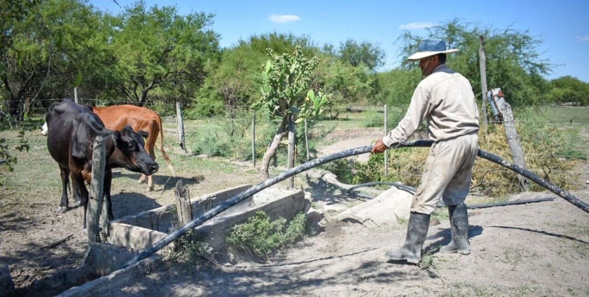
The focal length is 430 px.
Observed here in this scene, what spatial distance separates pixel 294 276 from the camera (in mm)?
4359

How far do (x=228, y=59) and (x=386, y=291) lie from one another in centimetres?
2459

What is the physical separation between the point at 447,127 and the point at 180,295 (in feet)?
9.61

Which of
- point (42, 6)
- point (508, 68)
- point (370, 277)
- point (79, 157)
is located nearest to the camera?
point (370, 277)

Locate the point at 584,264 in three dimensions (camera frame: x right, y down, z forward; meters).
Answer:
(2.90, 1.16, 4.29)

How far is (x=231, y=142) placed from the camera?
1332 cm

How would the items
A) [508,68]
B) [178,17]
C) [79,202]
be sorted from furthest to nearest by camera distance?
1. [178,17]
2. [508,68]
3. [79,202]

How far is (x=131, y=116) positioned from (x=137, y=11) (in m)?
21.2

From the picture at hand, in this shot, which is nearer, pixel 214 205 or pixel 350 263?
pixel 350 263

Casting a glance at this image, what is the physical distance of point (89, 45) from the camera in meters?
21.3

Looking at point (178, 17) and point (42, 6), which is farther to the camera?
point (178, 17)

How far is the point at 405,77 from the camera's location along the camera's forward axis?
746 inches

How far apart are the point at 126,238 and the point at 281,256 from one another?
75.1 inches

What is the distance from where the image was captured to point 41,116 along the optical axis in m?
19.8

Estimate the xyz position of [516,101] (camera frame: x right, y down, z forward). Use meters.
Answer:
(8.59, -1.81, 16.58)

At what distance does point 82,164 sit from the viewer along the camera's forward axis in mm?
6105

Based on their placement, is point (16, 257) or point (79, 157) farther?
point (79, 157)

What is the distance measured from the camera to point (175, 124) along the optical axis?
20578mm

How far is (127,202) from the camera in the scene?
7.61m

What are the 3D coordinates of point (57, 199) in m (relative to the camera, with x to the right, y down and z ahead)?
(-4.15, 0.90, 7.50)

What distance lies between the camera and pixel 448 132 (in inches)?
163

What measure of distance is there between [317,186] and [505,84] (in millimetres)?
10594

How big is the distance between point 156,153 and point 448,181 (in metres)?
10.3
